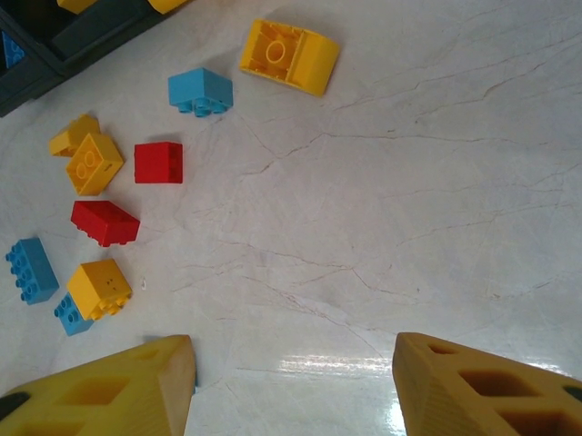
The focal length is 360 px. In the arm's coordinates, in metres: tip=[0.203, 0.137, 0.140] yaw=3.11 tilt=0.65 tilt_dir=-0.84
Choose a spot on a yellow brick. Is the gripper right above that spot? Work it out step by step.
Yellow brick: pixel (290, 56)
Where the gripper would land: (396, 276)
Offset right in the image ≈ -0.055 m
Offset up in the image ≈ 0.132 m
Image right, in the arm's axes = (cos(yaw), sin(yaw)) = (cos(3.11), sin(3.11)) = (-1.000, 0.032)
Image up, in the arm's axes = (-sin(yaw), cos(yaw)) = (-0.032, -1.000)
Move = offset right · image right + offset up · image up = -0.055 · (-1.000, 0.032) + 0.132 · (-0.032, -1.000) = (0.051, -0.134) m
New position = tip + move = (0.203, 0.137) + (0.051, -0.134) = (0.254, 0.003) m
Length of the move = √(0.051² + (-0.134)²) = 0.143 m
Lined up (within 0.02 m)? 0.143 ≥ 0.02, so no
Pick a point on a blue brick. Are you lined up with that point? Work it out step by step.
Blue brick: pixel (200, 92)
Where the gripper would land: (396, 276)
Offset right in the image ≈ -0.115 m
Offset up in the image ≈ 0.117 m
Image right, in the arm's axes = (cos(yaw), sin(yaw)) = (cos(3.11), sin(3.11)) = (-1.000, 0.032)
Image up, in the arm's axes = (-sin(yaw), cos(yaw)) = (-0.032, -1.000)
Move = offset right · image right + offset up · image up = -0.115 · (-1.000, 0.032) + 0.117 · (-0.032, -1.000) = (0.111, -0.121) m
New position = tip + move = (0.203, 0.137) + (0.111, -0.121) = (0.314, 0.016) m
Length of the move = √(0.111² + (-0.121)²) = 0.164 m
Lined up (within 0.02 m)? 0.164 ≥ 0.02, so no
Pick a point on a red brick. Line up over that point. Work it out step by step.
Red brick: pixel (158, 163)
Where the gripper would land: (396, 276)
Offset right in the image ≈ -0.174 m
Offset up in the image ≈ 0.079 m
Image right, in the arm's axes = (cos(yaw), sin(yaw)) = (cos(3.11), sin(3.11)) = (-1.000, 0.032)
Image up, in the arm's axes = (-sin(yaw), cos(yaw)) = (-0.032, -1.000)
Move = offset right · image right + offset up · image up = -0.174 · (-1.000, 0.032) + 0.079 · (-0.032, -1.000) = (0.171, -0.085) m
New position = tip + move = (0.203, 0.137) + (0.171, -0.085) = (0.374, 0.052) m
Length of the move = √(0.171² + (-0.085)²) = 0.191 m
Lined up already (within 0.02 m)? 0.191 ≥ 0.02, so no
